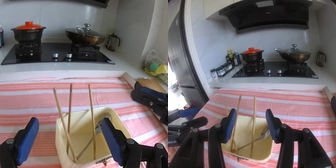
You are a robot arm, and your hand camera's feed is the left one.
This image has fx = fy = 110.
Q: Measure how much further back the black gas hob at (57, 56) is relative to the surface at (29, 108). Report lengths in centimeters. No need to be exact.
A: Approximately 27cm
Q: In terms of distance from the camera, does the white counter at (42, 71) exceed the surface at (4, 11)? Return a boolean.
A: False
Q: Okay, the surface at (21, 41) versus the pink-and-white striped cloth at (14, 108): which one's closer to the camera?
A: The pink-and-white striped cloth at (14, 108)
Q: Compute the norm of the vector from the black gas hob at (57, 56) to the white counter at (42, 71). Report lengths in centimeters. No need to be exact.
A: Approximately 18cm
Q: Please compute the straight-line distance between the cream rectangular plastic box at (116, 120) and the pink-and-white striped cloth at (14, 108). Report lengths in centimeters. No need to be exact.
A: Approximately 37cm
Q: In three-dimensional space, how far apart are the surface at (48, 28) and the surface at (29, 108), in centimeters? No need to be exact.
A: Approximately 82cm
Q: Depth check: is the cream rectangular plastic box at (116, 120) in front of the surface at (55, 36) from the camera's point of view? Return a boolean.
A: True
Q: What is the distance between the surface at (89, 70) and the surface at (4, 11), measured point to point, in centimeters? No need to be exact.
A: Approximately 92cm
